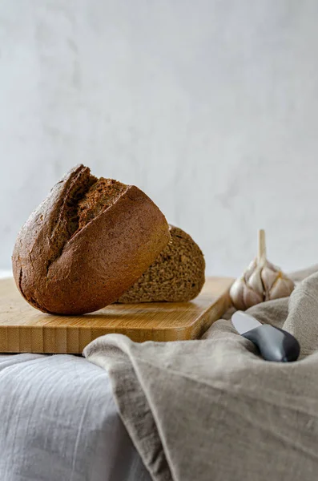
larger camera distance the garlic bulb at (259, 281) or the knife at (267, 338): The garlic bulb.
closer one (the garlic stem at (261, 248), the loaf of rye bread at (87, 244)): The loaf of rye bread.
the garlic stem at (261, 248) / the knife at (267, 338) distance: 29.1 centimeters.
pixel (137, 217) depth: 71.2 centimeters.
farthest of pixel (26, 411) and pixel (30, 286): Pixel (30, 286).
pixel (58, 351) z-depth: 66.9 centimeters.
